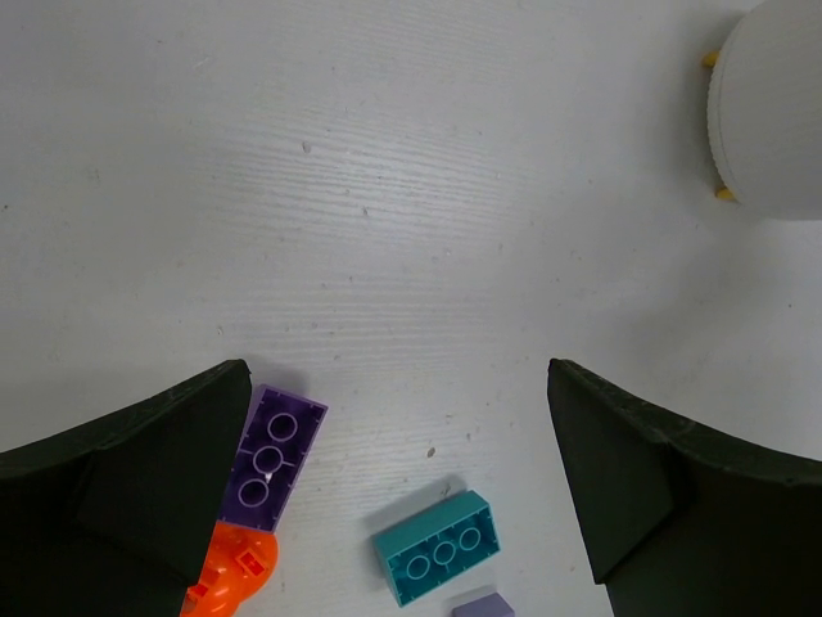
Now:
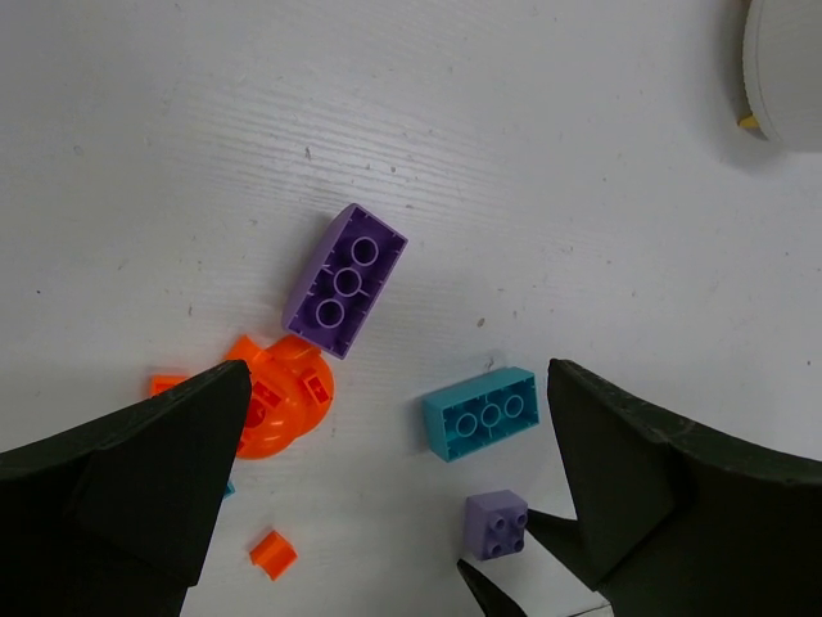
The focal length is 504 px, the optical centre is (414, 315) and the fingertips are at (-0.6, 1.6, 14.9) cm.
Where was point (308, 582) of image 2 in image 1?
out of view
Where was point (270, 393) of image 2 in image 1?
[210, 572]
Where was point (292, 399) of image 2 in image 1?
[229, 572]
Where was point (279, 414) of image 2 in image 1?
[221, 584]
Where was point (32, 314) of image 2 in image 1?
out of view
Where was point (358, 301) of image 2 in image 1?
[283, 473]
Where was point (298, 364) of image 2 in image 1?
[230, 540]
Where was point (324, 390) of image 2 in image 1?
[258, 562]
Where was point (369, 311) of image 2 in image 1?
[295, 482]
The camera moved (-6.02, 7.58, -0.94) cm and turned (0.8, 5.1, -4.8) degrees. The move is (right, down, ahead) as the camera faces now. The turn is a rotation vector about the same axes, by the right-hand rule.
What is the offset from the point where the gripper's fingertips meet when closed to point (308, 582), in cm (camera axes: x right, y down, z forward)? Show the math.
Same point in image 1: out of view, so can't triangulate
Estimated depth: about 26.0 cm
Right of the camera = (x - centre x) * depth / focal length = (308 - 414) * 26.0 / 504 = -5.5 cm
Down from the camera = (y - centre y) * depth / focal length = (582 - 315) * 26.0 / 504 = 13.8 cm
From the fingertips = (right, down, depth) - fingertips = (-5.5, 13.8, 26.0) - (-0.6, 1.6, 14.9) = (-4.9, 12.2, 11.1) cm
Would the fingertips close on that exact spot? no
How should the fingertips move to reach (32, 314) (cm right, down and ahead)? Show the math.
Same point in image 1: out of view, so can't triangulate
Estimated depth: about 18.9 cm
Right of the camera: about -14.5 cm
Down from the camera: about -0.1 cm
From the fingertips = (right, down, depth) - fingertips = (-14.5, -0.1, 18.9) - (-0.6, 1.6, 14.9) = (-13.9, -1.7, 4.0) cm
Would the fingertips close on that exact spot? no
